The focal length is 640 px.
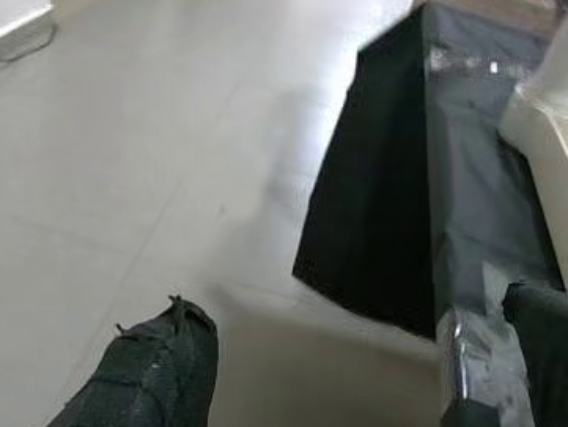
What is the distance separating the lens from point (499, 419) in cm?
23.1

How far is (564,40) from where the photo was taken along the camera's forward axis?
439mm

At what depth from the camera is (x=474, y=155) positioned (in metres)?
0.431

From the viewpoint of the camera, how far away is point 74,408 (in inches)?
2.83

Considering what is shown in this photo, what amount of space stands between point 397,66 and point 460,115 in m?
0.344

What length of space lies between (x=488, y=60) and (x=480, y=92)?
111mm

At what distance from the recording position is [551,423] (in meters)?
0.085

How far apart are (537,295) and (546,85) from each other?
39.5cm

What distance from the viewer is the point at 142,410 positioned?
71 millimetres

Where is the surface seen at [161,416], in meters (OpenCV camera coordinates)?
(-0.014, 0.024, 0.074)

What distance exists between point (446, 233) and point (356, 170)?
58.4 centimetres

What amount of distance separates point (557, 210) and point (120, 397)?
1.114ft

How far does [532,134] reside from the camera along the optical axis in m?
0.445

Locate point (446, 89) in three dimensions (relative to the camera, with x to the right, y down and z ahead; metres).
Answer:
(0.135, -0.103, 0.534)

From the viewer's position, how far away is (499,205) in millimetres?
376

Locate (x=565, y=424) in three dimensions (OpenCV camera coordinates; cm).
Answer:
(3.7, 2.8, 8.0)

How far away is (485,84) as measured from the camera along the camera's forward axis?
56.8 centimetres

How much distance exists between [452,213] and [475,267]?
0.051 m

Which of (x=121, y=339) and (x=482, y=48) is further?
(x=482, y=48)
